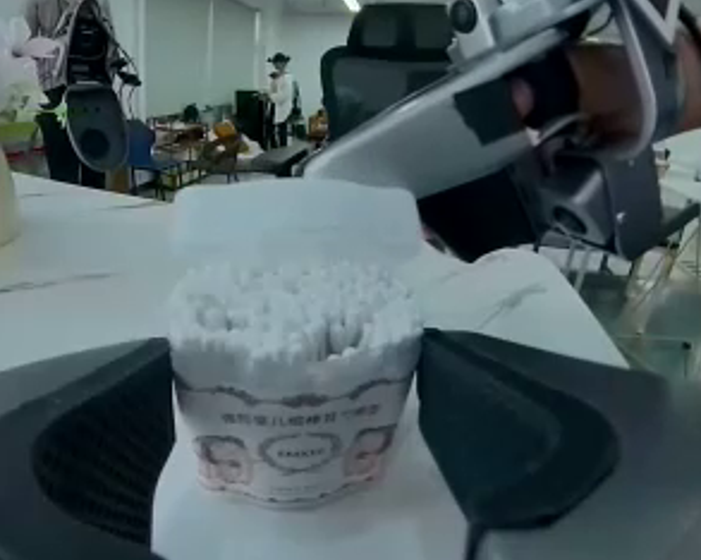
[INFO] depth at the cotton swab container seen at (293, 396): 8.1 cm
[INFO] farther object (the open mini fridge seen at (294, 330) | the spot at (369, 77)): Not in frame
